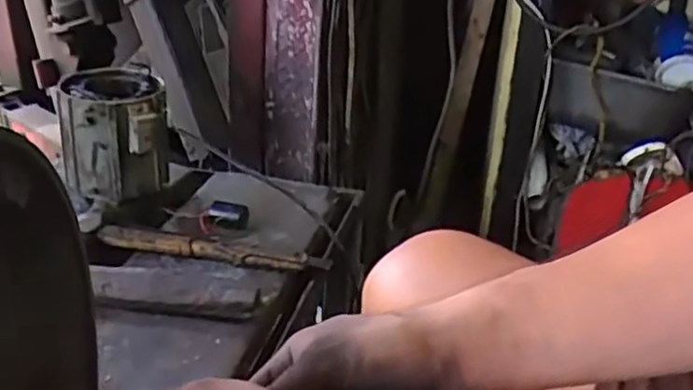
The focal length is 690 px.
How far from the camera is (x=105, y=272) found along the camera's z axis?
0.66 metres

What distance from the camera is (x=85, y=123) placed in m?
0.79

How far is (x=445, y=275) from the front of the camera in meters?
0.53

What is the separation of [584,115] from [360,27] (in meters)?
0.45

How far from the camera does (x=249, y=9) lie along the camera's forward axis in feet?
3.83

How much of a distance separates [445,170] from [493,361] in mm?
1094

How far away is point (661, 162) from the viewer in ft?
3.59

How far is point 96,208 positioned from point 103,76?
0.18 m

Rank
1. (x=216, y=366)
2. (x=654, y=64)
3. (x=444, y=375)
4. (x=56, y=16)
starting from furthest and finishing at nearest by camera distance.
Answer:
1. (x=654, y=64)
2. (x=56, y=16)
3. (x=216, y=366)
4. (x=444, y=375)

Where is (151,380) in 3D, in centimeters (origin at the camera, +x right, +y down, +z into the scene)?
(-16.6, 15.8, 58.3)

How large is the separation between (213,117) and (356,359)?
0.83m

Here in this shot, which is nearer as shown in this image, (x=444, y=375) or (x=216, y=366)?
(x=444, y=375)

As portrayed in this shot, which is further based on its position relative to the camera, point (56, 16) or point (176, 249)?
point (56, 16)

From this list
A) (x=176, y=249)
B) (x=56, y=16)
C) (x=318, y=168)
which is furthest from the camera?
(x=56, y=16)

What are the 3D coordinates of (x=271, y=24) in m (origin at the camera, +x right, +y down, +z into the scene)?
(-0.111, -0.252, 1.011)

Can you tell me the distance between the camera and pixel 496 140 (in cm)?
122.4

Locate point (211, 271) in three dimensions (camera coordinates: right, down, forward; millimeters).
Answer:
(-141, 81, 717)

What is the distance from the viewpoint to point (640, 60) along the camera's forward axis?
4.101ft

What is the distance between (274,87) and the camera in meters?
1.03

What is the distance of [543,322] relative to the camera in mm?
362

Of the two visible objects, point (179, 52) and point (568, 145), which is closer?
point (179, 52)

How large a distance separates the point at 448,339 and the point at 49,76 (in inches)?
42.50

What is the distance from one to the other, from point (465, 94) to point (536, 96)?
184 millimetres
